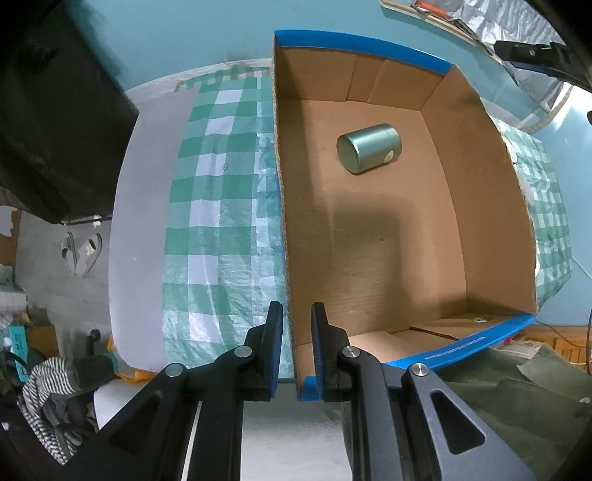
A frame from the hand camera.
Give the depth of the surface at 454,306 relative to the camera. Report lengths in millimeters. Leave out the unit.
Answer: 219
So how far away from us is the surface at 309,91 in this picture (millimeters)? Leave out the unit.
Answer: 241
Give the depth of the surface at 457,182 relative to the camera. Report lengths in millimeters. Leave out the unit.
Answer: 224
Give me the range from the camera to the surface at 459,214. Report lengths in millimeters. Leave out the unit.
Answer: 230
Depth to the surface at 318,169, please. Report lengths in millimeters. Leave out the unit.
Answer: 240
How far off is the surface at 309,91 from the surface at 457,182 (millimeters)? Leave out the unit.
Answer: 222
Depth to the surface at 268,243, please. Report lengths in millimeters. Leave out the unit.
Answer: 224
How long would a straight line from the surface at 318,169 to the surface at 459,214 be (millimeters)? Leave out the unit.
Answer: 188
